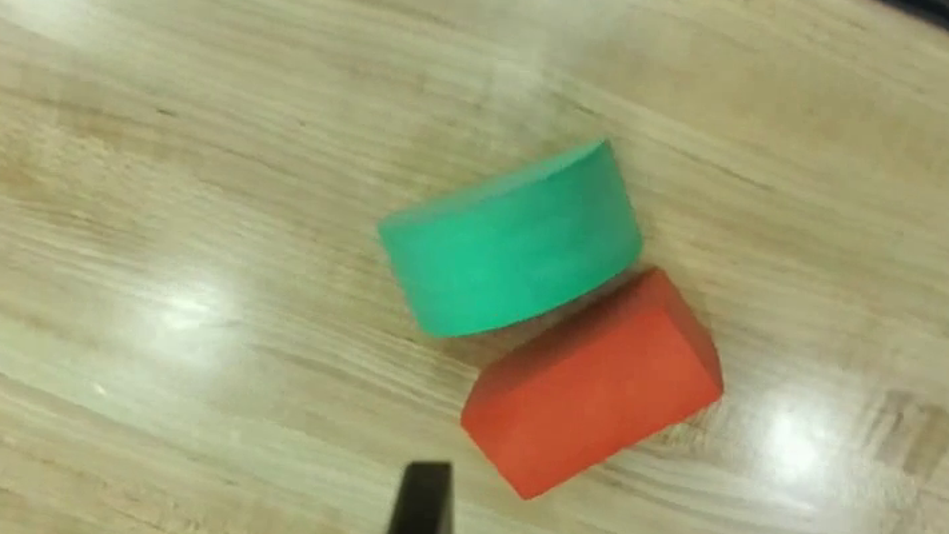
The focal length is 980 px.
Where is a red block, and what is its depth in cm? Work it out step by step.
Pixel: (601, 393)
Edge pixels: (555, 325), (624, 448)
Span in pixels = √((624 − 555)² + (448 − 325)²) = 141 px
Physical span ≈ 4.8 cm
Distance from the camera = focal length × physical span ÷ span in pixels = 980 × 4.8 ÷ 141 = 33.4 cm
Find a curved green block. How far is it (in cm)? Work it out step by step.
Pixel: (521, 244)
Edge pixels: (401, 288), (631, 205)
Span in pixels = √((631 − 401)² + (288 − 205)²) = 245 px
Physical span ≈ 7.7 cm
Distance from the camera = focal length × physical span ÷ span in pixels = 980 × 7.7 ÷ 245 = 30.8 cm
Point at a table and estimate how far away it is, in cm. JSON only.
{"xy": [248, 443], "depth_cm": 37.0}
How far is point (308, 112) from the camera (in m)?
0.316
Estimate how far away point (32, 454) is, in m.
0.383
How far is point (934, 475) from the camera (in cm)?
34.6
